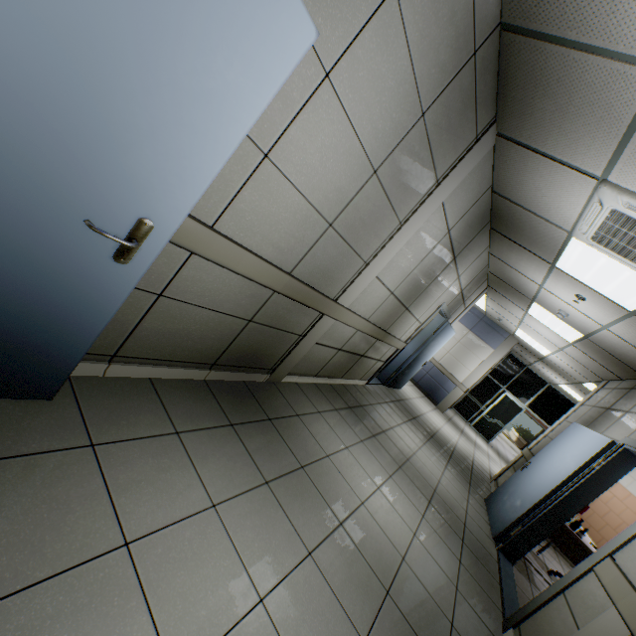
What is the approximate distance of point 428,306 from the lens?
554cm

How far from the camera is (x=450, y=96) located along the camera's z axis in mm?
2268

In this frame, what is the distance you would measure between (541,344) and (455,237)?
19.5 ft

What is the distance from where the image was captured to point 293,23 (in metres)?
1.15

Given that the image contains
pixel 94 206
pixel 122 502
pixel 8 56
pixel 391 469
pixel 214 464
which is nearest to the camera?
pixel 8 56

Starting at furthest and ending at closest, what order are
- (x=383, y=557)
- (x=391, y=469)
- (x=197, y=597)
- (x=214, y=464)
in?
1. (x=391, y=469)
2. (x=383, y=557)
3. (x=214, y=464)
4. (x=197, y=597)

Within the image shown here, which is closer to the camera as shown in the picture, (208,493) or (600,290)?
(208,493)

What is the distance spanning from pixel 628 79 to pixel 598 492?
4.39 metres

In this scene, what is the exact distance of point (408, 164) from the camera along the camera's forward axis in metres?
2.49

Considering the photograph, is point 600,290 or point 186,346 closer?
point 186,346

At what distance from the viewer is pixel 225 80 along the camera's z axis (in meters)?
1.14

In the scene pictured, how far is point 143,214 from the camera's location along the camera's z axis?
4.15 ft

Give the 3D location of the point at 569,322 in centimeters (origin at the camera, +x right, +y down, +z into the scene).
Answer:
(436, 8, 550)

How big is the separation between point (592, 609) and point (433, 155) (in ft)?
11.8

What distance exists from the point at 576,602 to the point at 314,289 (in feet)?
10.5

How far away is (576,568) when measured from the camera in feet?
8.91

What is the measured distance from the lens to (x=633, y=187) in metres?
2.36

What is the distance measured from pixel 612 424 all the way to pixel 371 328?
12.8ft

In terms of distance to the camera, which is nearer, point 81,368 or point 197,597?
point 197,597

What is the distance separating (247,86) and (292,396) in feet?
9.74

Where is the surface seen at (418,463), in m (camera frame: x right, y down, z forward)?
(1.52, 2.20, 4.80)

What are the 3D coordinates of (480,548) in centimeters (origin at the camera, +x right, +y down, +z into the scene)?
(200, 283, 391)

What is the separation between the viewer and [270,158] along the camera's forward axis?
170cm
